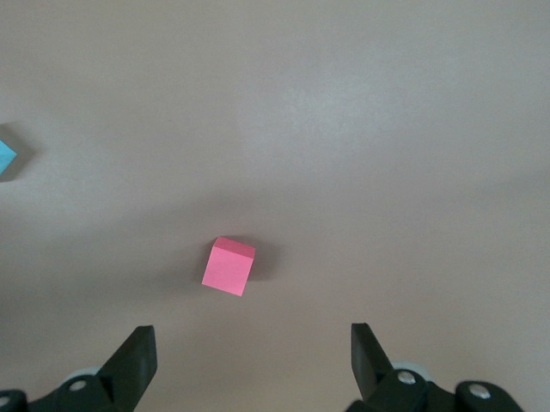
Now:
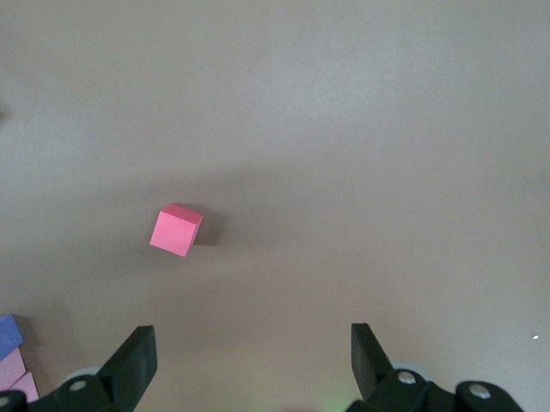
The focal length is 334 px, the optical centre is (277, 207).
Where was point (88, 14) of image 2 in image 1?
[126, 39]
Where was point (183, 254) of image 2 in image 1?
[239, 293]
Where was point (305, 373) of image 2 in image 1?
out of view
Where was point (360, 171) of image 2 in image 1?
[426, 187]
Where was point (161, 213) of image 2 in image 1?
[214, 248]
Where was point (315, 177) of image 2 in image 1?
[377, 197]
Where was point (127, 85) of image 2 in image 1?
[169, 111]
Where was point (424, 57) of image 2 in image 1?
[489, 59]
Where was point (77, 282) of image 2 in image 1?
[117, 330]
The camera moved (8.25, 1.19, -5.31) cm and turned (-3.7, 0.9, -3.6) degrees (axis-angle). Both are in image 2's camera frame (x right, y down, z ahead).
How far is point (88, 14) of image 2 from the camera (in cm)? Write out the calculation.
Same point in image 1: (126, 39)
Lens distortion: small
Without the rotation = (126, 39) rotated by (3.7, -0.9, 3.6) degrees = (126, 0)
Parallax in x = 126 − 88 = 38 px
Pixels from centre = 126 − 277 = -151 px
Depth = (focal length × move right − pixels from centre × move ahead) ÷ parallax = (334 × 8.25 − (-151) × (-5.31)) ÷ 38 = (2755.5 − 801.81) ÷ 38 = 1953.69 ÷ 38 = 51.4 cm
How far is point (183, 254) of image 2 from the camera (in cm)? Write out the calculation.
Same point in image 1: (239, 293)
Lens distortion: small
Without the rotation = (239, 293) rotated by (3.7, -0.9, 3.6) degrees = (230, 268)
Parallax in x = 230 − 183 = 47 px
Pixels from centre = 230 − 277 = -47 px
Depth = (focal length × move right − pixels from centre × move ahead) ÷ parallax = (334 × 8.25 − (-47) × (-5.31)) ÷ 47 = (2755.5 − 249.57) ÷ 47 = 2505.93 ÷ 47 = 53.3 cm
